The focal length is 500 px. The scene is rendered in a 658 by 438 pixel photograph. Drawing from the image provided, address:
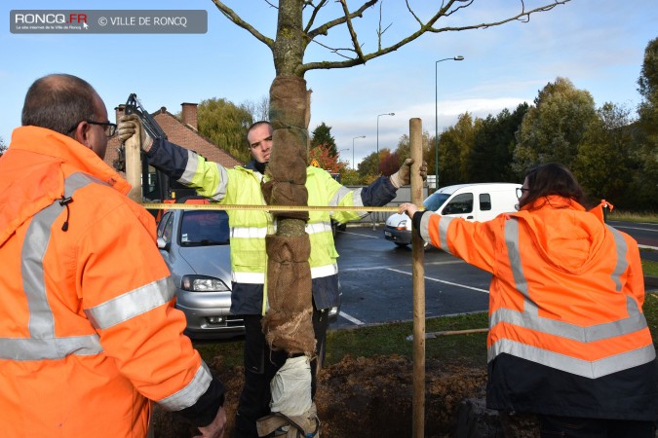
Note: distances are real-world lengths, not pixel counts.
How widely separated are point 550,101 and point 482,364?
38142 mm

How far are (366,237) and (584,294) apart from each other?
1730cm

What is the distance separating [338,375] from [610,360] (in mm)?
2352

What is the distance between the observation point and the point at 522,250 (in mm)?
2195

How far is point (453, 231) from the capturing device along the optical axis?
2.52 m

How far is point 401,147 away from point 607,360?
5495 cm

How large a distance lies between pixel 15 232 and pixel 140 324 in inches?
17.0

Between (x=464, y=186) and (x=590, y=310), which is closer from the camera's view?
(x=590, y=310)

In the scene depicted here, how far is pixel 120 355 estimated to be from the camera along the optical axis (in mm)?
1443

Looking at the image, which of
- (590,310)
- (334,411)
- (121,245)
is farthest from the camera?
(334,411)

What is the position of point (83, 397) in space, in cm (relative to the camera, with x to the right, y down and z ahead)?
(-71, 52, 146)

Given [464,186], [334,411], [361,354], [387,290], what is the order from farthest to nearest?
[464,186]
[387,290]
[361,354]
[334,411]

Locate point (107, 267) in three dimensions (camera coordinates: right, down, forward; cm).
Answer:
(-63, 14, 143)

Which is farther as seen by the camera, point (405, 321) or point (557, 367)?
point (405, 321)

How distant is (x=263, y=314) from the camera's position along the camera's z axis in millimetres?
2699

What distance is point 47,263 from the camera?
1397 millimetres

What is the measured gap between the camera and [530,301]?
7.22 ft

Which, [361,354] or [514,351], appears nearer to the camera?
[514,351]

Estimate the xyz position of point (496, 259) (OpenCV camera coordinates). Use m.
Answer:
(0.78, 0.19, 2.32)

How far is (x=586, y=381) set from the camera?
6.81 ft

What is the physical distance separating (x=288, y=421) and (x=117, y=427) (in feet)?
3.70

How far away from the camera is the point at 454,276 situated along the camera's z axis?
1037 cm

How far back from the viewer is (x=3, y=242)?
1.39 metres
